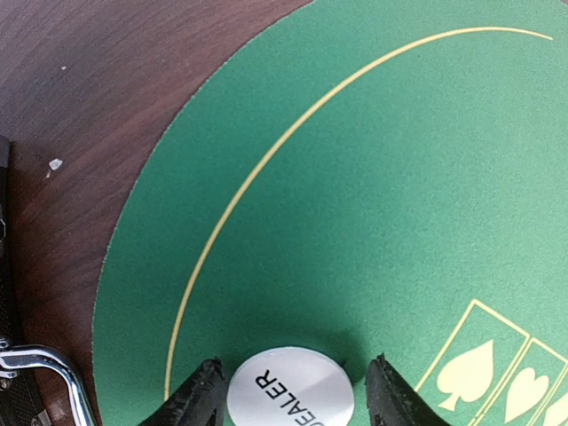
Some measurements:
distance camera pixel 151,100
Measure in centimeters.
approximately 10.0 centimeters

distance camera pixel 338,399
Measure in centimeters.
approximately 9.0 centimeters

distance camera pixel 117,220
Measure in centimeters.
approximately 10.1 centimeters

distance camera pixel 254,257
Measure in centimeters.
approximately 9.9 centimeters

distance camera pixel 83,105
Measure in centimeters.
approximately 10.0 centimeters

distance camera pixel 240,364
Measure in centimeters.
approximately 9.9 centimeters

